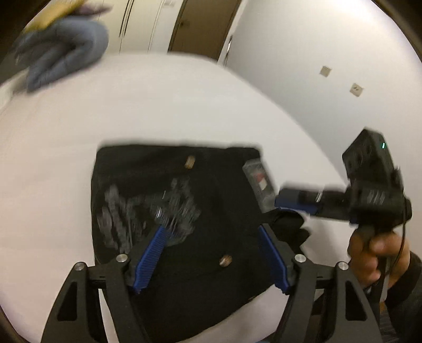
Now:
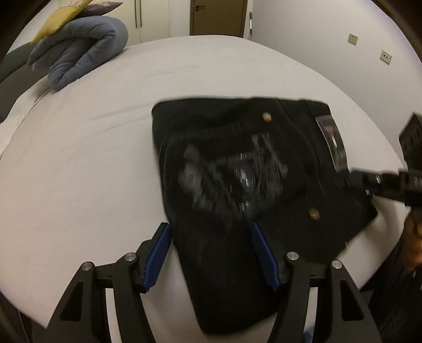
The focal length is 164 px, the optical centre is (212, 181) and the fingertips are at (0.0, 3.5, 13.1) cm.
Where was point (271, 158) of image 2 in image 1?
[186, 201]
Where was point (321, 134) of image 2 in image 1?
[247, 179]
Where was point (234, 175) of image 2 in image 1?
[149, 214]
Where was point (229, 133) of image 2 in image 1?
[151, 177]
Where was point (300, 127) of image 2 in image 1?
[223, 172]
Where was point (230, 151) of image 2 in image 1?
[149, 191]
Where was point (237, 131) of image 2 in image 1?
[158, 175]
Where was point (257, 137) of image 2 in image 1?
[177, 181]
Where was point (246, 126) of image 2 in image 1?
[168, 171]
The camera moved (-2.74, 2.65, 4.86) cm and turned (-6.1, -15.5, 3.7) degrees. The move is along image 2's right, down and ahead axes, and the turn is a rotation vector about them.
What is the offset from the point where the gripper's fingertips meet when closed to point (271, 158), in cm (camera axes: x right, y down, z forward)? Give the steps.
In image 1: (186, 201)
Lens distortion: too large to triangulate
Estimated depth ~ 13.9 cm
Right of the camera ~ 5.3 cm
Down from the camera ~ -2.0 cm
From the fingertips = (right, down, depth) - fingertips = (5.3, -2.0, 13.9) - (0.0, 3.5, 13.1) = (5.3, -5.5, 0.8) cm
If I closed now, would that point be between the fingertips? no
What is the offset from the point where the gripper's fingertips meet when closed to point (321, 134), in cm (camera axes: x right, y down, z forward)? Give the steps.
In image 1: (247, 179)
Lens distortion: too large to triangulate
Estimated depth ~ 16.0 cm
Right of the camera ~ 13.4 cm
Down from the camera ~ -5.7 cm
From the fingertips = (right, down, depth) - fingertips = (13.4, -5.7, 16.0) - (0.0, 3.5, 13.1) = (13.4, -9.2, 2.9) cm
If I closed now, would that point be between the fingertips? no
